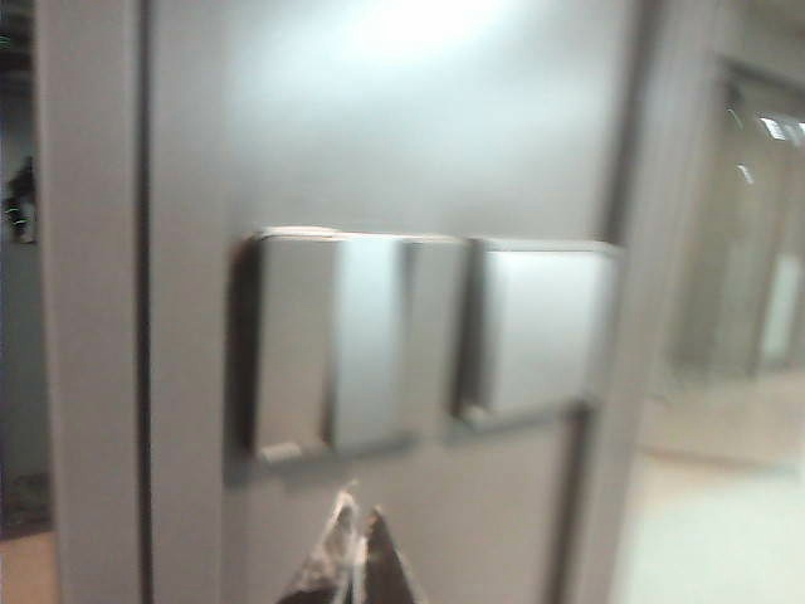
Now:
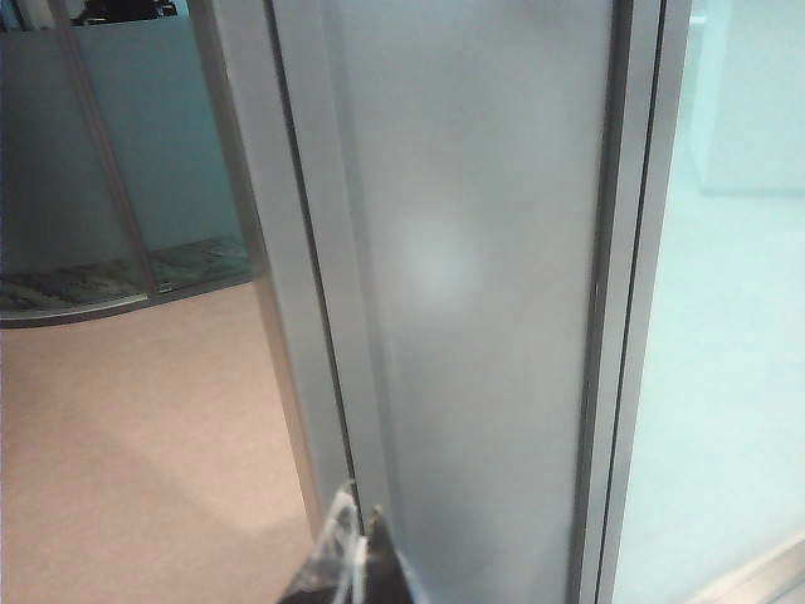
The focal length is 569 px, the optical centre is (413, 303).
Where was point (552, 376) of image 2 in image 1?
out of view
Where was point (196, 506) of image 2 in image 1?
out of view
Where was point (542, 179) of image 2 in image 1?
out of view
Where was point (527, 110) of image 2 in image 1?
out of view
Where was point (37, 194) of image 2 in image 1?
out of view
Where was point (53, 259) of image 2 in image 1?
out of view
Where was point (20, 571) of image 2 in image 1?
out of view
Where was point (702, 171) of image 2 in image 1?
out of view
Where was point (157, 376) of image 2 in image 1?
out of view
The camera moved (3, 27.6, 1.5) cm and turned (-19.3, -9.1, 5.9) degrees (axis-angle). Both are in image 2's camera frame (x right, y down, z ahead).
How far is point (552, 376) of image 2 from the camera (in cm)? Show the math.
Match in image 1: out of view, so can't triangulate
Depth ≈ 49.5 cm
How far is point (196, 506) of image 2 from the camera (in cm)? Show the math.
Match in image 1: out of view, so can't triangulate
Depth ≈ 153.5 cm
